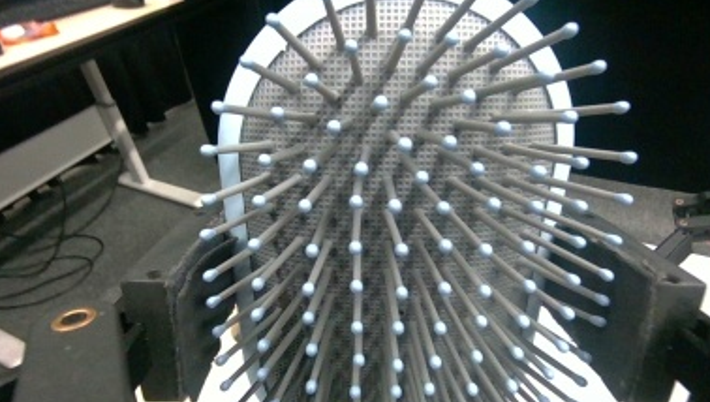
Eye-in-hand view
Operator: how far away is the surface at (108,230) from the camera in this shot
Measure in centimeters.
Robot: 152.6 cm.
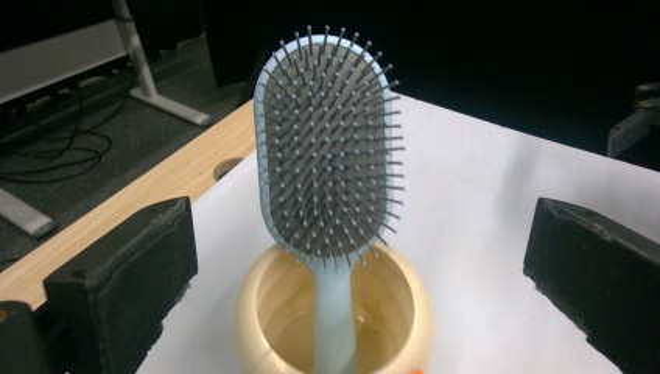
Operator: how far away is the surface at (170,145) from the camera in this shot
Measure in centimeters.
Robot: 143.8 cm.
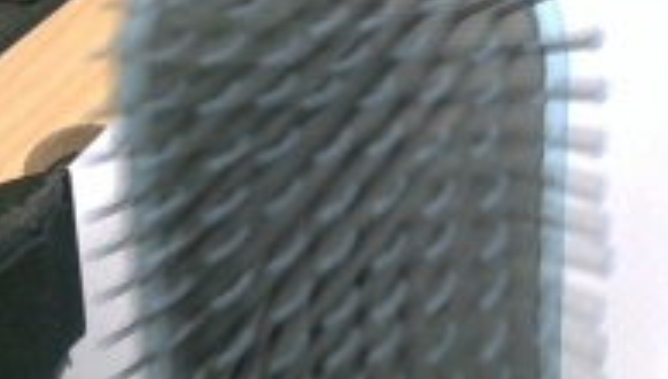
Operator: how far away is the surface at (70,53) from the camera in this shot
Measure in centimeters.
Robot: 39.1 cm.
